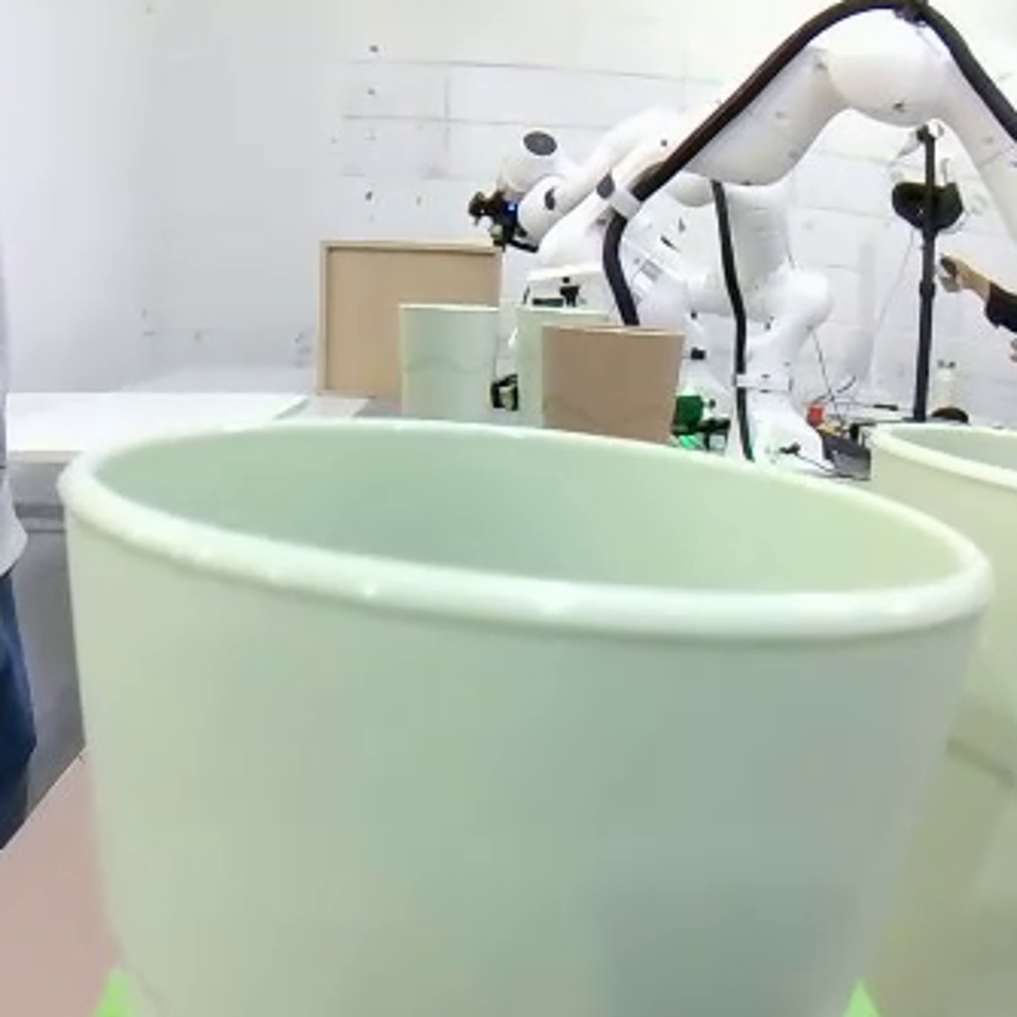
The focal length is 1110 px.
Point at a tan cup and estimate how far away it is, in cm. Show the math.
Pixel: (604, 373)
Opposite edges: (544, 373), (674, 389)
Size in the image = √((674 − 544)² + (389 − 373)²) = 131 px
Real size ≈ 7.8 cm
Distance = focal length × real size / size in the image = 1110 × 7.8 / 131 = 66.1 cm
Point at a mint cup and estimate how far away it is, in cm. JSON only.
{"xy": [519, 750], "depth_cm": 6.1}
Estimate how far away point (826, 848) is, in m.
0.069
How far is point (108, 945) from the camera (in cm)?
29.8
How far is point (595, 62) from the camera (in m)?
3.241
